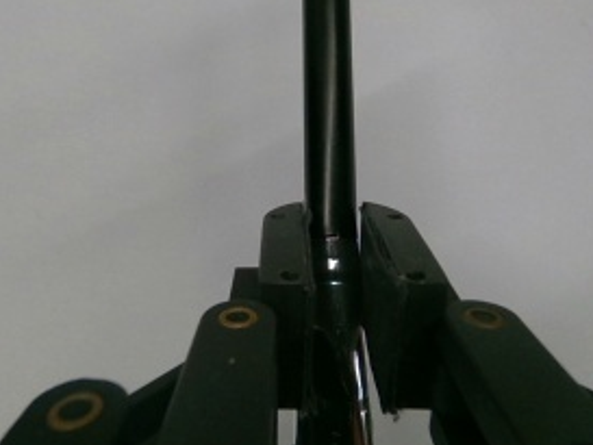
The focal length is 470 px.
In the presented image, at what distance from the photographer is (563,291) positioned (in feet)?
0.509

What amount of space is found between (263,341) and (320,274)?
2.6 cm

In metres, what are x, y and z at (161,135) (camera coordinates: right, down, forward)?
(-0.052, -0.033, 0.180)

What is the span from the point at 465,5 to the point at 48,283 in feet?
0.628

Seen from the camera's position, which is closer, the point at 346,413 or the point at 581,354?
the point at 346,413

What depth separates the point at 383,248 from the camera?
0.086 m

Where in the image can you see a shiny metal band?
[352,389]

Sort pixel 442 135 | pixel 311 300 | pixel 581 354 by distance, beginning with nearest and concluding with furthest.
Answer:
pixel 311 300, pixel 581 354, pixel 442 135

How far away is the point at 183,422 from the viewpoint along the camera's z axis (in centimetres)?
5.2

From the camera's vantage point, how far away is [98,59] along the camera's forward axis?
0.628 ft

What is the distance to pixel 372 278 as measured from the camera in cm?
8.6

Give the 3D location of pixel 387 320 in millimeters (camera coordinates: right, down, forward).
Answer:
(15, 16, 79)

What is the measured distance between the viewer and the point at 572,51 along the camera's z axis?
18.0cm

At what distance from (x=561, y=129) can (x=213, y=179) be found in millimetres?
127

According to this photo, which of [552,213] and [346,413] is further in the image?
[552,213]

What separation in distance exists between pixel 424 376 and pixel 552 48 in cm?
15.7

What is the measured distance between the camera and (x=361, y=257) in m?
0.092

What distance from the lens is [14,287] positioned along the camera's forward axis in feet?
0.544
